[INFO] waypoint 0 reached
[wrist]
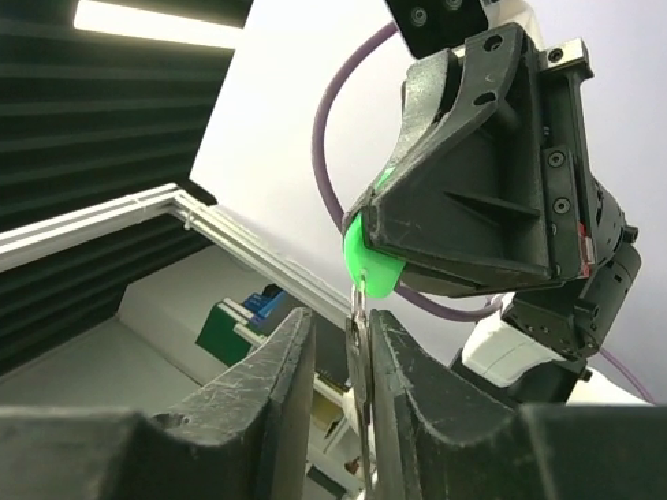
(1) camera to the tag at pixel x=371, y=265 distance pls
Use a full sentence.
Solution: The tag at pixel x=371, y=265 sits 14.4 cm from the camera.
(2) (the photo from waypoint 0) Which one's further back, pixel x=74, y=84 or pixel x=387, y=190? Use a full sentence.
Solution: Comparing pixel x=387, y=190 and pixel x=74, y=84, the more distant object is pixel x=74, y=84.
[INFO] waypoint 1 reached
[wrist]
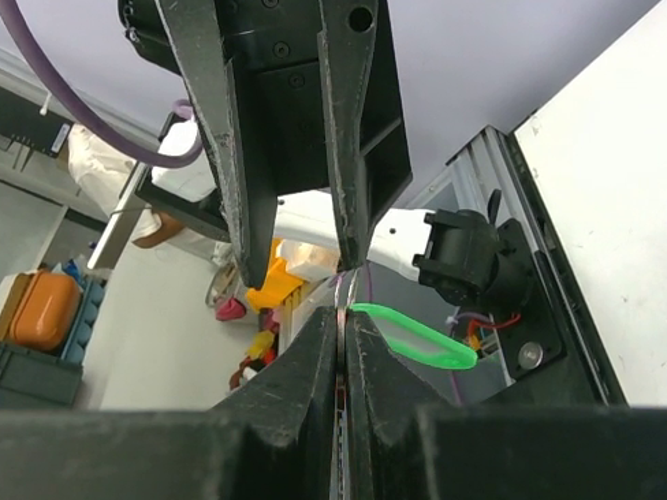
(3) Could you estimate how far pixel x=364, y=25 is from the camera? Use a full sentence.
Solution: The camera sees pixel x=364, y=25 at a depth of 17.7 cm.
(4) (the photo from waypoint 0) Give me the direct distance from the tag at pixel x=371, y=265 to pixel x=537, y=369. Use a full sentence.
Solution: The distance from the tag at pixel x=371, y=265 to pixel x=537, y=369 is 43.8 cm.
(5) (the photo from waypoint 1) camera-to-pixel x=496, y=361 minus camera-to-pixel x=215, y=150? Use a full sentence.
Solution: The distance from the camera to pixel x=496, y=361 exceeds that to pixel x=215, y=150 by 43.5 cm.
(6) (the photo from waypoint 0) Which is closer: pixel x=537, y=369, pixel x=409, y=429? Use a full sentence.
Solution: Of pixel x=537, y=369 and pixel x=409, y=429, the one in front from the camera's view is pixel x=409, y=429.
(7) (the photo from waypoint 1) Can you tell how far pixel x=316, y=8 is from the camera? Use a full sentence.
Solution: The distance between the lens and pixel x=316, y=8 is 19.0 cm.
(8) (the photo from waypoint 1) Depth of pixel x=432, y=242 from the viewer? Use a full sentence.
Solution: Pixel x=432, y=242 is at a depth of 54.1 cm.
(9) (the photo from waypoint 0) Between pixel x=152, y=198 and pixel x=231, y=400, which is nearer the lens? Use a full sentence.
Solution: Comparing how far pixel x=231, y=400 and pixel x=152, y=198 are from the camera, the nearer is pixel x=231, y=400.
